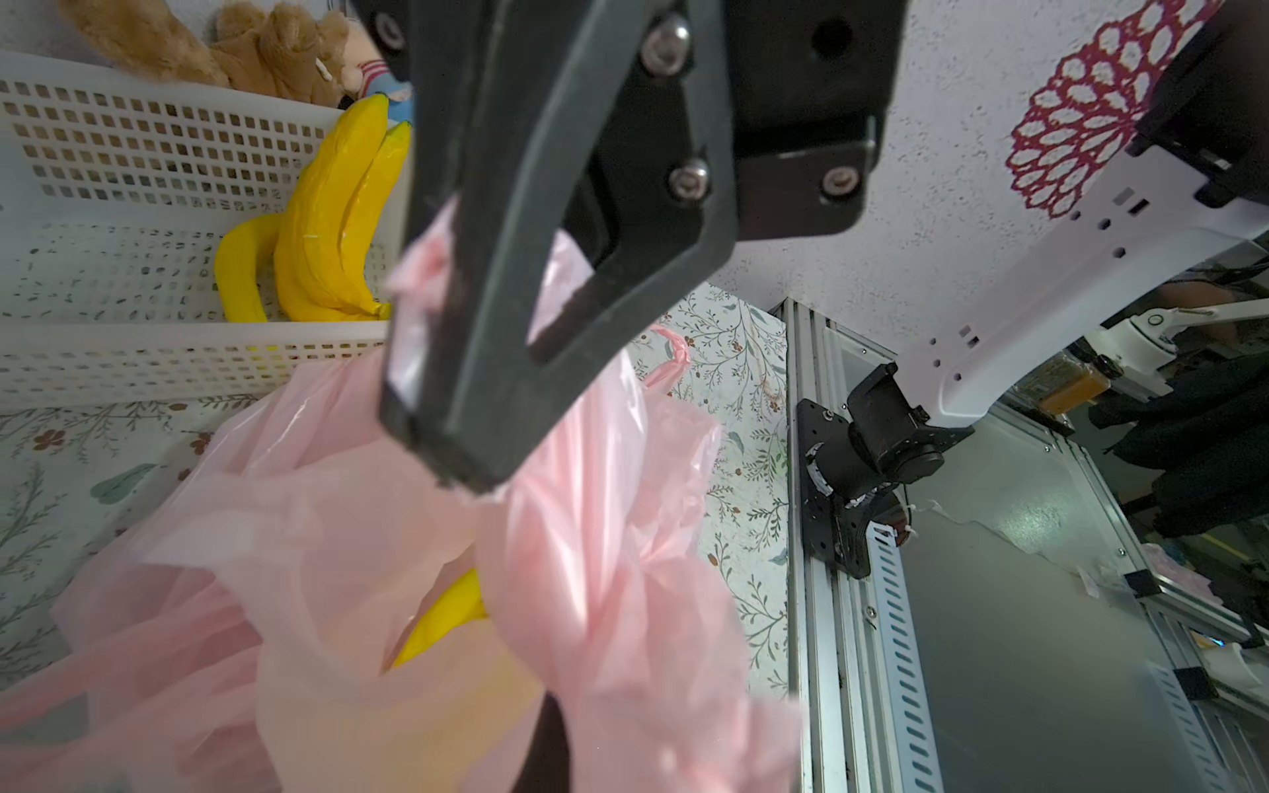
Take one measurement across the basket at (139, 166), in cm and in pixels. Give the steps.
Real span ≈ 24.5 cm
Edges: (192, 85), (192, 397)
Span in pixels = 397 − 85 = 312 px
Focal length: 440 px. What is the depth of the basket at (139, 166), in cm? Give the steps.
Depth = focal length × real span / span in pixels = 440 × 24.5 / 312 = 34.6 cm
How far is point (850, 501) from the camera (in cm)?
45.3
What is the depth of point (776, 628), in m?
0.368
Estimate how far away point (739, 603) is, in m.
0.371
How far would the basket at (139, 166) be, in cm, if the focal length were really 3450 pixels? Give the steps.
Depth = focal length × real span / span in pixels = 3450 × 24.5 / 312 = 270.9 cm
